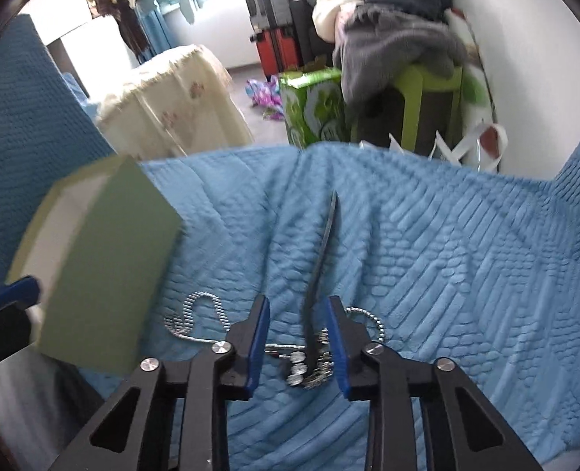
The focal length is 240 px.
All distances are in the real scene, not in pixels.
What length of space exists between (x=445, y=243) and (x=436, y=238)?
0.010 meters

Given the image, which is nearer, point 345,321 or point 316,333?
point 345,321

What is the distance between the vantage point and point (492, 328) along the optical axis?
0.135 m

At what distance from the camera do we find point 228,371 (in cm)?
6.9

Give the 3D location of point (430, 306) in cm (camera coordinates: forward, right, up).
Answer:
(15.9, 11.0, -5.6)

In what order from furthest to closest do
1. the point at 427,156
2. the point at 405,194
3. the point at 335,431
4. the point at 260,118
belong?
the point at 260,118 → the point at 427,156 → the point at 405,194 → the point at 335,431

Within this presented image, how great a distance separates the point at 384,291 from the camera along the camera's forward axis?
17.4cm

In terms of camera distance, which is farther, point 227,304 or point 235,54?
point 235,54

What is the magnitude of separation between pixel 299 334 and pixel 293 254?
0.219 feet

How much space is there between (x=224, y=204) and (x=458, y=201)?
0.838 feet

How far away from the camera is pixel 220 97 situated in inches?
26.23

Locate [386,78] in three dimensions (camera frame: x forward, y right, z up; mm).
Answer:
(415, 209, 347)

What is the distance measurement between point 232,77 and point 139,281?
226.2 cm

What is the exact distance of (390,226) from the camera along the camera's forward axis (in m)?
0.204

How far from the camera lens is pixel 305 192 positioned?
239 millimetres

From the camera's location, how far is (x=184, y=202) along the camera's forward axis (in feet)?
0.908

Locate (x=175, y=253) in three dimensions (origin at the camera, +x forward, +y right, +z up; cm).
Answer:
(23.2, -12.0, -1.8)

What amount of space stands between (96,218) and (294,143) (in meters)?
0.740

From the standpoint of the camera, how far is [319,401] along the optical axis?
0.444ft

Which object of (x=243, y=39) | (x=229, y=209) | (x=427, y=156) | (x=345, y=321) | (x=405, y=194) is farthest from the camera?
(x=243, y=39)

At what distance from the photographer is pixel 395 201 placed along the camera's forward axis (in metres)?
0.216

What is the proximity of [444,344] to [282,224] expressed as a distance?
0.175m

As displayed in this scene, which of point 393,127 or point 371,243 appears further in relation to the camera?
point 393,127
